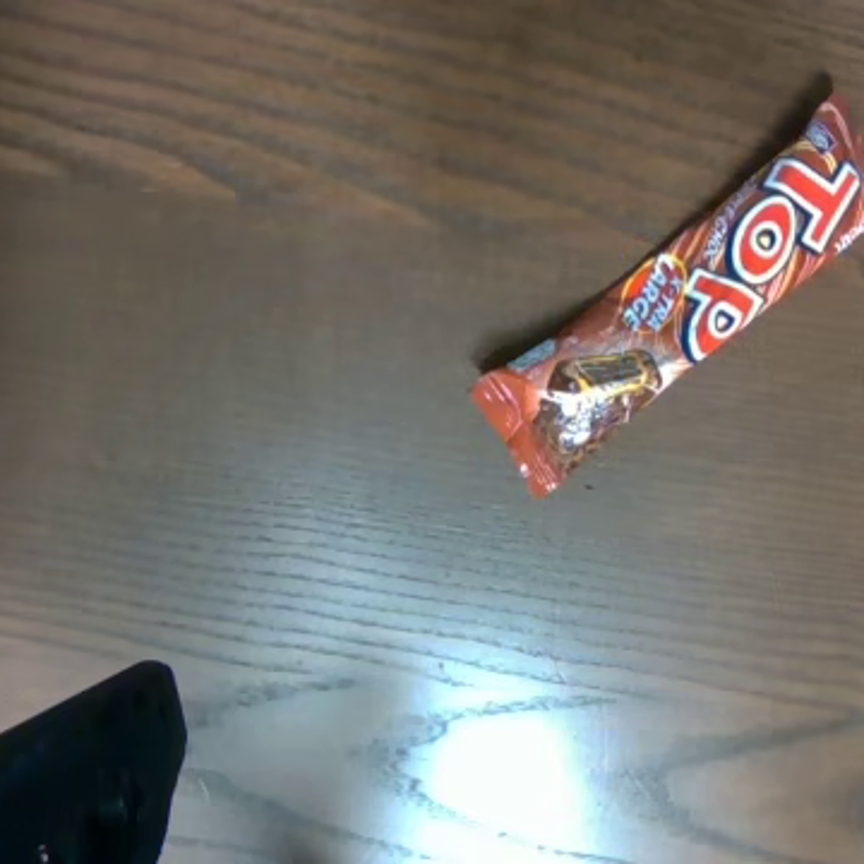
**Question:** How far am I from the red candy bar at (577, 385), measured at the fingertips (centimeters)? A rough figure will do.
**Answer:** 19

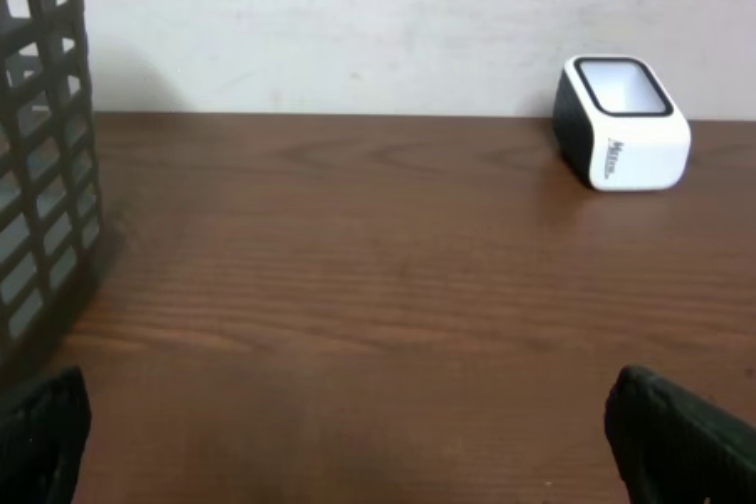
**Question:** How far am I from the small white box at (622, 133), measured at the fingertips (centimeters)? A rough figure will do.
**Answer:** 44

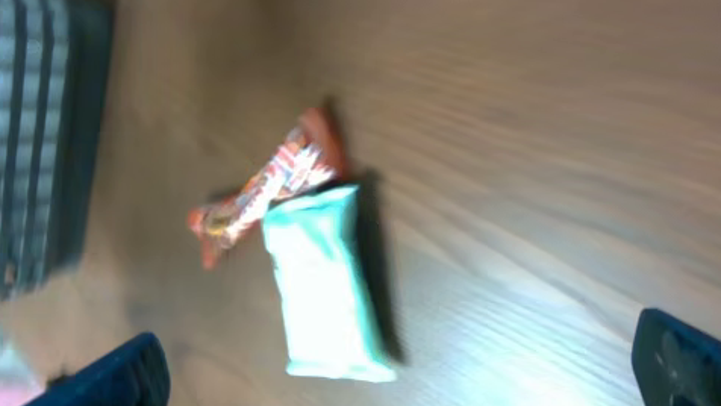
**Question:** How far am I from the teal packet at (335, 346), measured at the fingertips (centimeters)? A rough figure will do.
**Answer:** 24

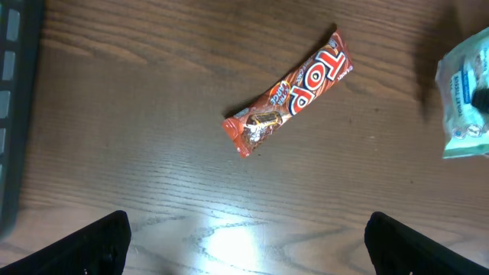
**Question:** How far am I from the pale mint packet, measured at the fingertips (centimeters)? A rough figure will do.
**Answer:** 28

